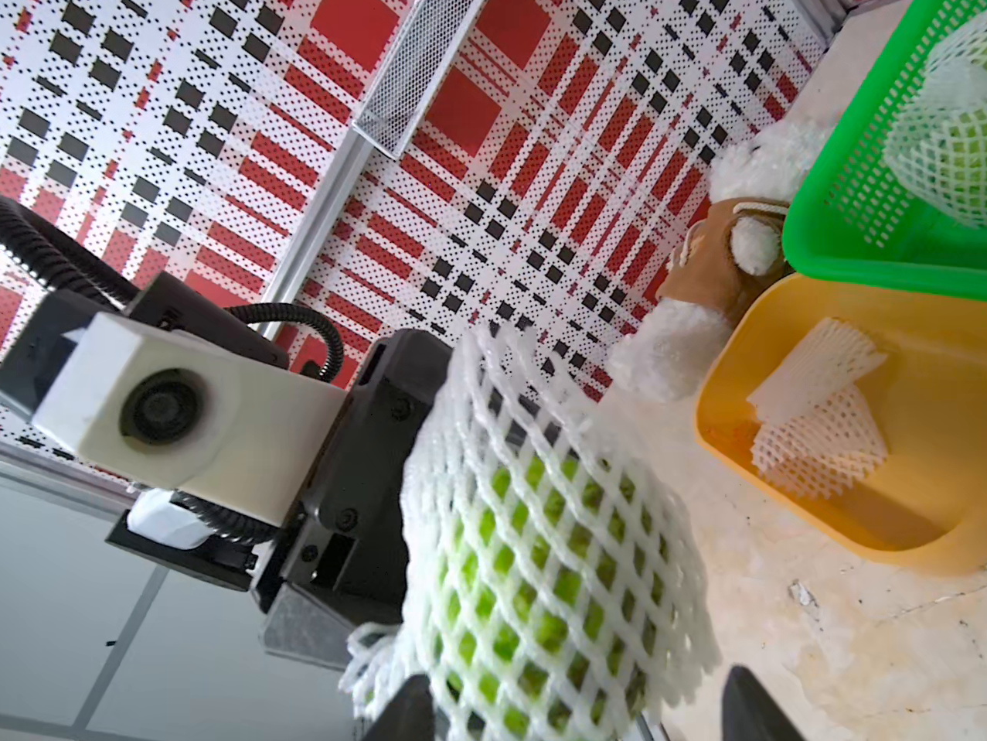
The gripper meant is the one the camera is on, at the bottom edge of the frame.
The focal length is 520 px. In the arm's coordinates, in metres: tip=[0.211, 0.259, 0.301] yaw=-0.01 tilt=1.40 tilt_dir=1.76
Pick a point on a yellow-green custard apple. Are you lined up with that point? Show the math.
Yellow-green custard apple: at (527, 592)
Spot straight below the gripper: below the image
Error right in the image ≈ -0.007 m
Error up in the image ≈ 0.024 m
Image right, in the arm's axes = (cos(yaw), sin(yaw)) = (cos(-0.01), sin(-0.01)) = (1.000, -0.010)
Image up, in the arm's axes = (-sin(yaw), cos(yaw)) = (0.010, 1.000)
Move = error right × image right + error up × image up = -0.007 × (1.000, -0.010) + 0.024 × (0.010, 1.000) = (-0.007, 0.024) m
New position = tip + move = (0.211, 0.259) + (-0.007, 0.024) = (0.204, 0.283) m
Length of the move = √((-0.007)² + 0.024²) = 0.025 m
Lined up (within 0.02 m)? 0.025 ≥ 0.02, so no
